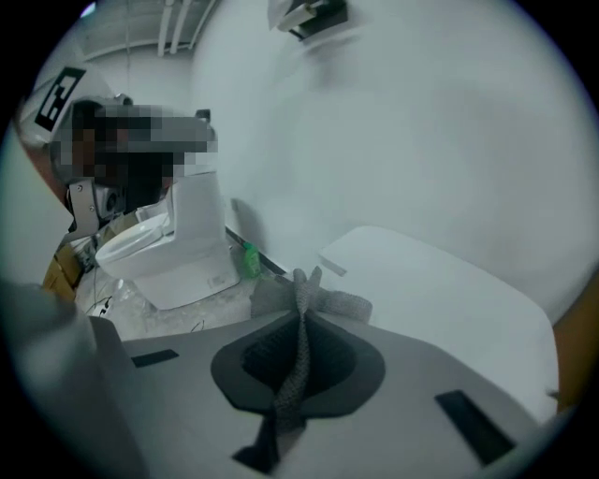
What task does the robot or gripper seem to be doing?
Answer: It seems to be gripping and handling a piece of grey textured cloth.
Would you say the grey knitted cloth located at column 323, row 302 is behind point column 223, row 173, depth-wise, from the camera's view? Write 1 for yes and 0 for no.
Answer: 0
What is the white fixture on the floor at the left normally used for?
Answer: It is a toilet, which people use to relieve themselves and flush the waste away.
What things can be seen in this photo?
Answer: In view are a gripper holding grey cloth, a white toilet, a green object on the floor, a white rounded surface, a black-and-white marker, pale walls and ceiling pipes.
